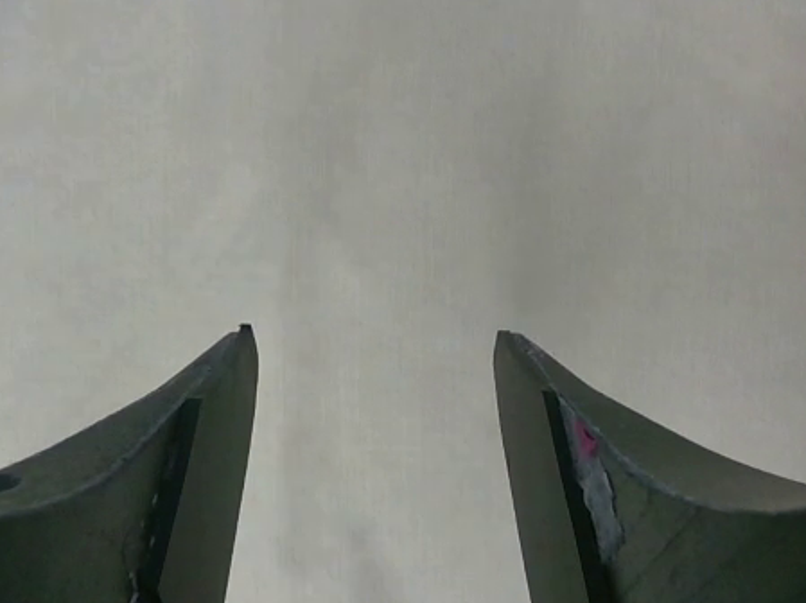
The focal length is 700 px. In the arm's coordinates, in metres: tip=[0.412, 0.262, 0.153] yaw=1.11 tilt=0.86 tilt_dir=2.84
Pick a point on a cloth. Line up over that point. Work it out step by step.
Cloth: pixel (381, 92)
Going straight down, the gripper lands at: (439, 294)
Gap right in the picture: about -0.023 m
Gap up in the picture: about 0.081 m
Picture right, in the arm's axes = (cos(yaw), sin(yaw)) = (cos(1.11), sin(1.11)) = (0.445, 0.896)
Picture up, in the arm's axes = (-sin(yaw), cos(yaw)) = (-0.896, 0.445)
Move = gap right * picture right + gap up * picture up = -0.023 * (0.445, 0.896) + 0.081 * (-0.896, 0.445) = (-0.083, 0.015) m
Goal = tip + move = (0.412, 0.262) + (-0.083, 0.015) = (0.329, 0.277) m
Distance to move = sqrt((-0.083)^2 + 0.015^2) = 0.084 m
Lined up already (within 0.02 m)? 0.084 >= 0.02, so no
